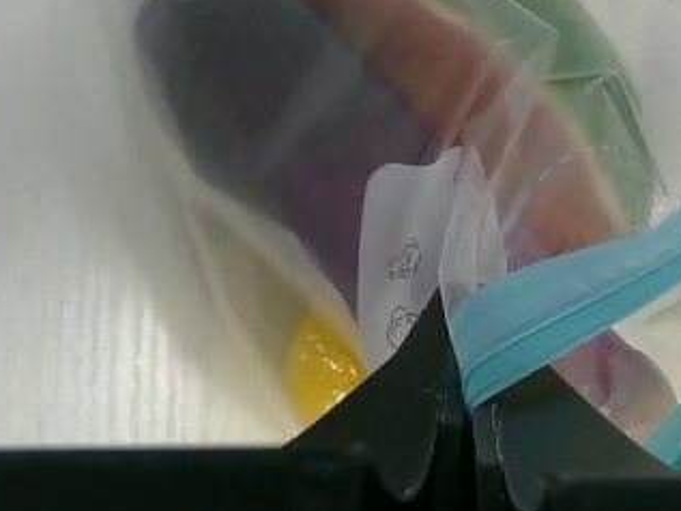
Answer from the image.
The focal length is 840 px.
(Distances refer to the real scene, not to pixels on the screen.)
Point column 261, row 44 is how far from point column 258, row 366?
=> My estimate is 0.089m.
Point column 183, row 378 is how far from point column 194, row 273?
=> My estimate is 0.029m.
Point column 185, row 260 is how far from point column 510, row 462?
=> My estimate is 0.163m.
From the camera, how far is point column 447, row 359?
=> 0.110m, roughly.
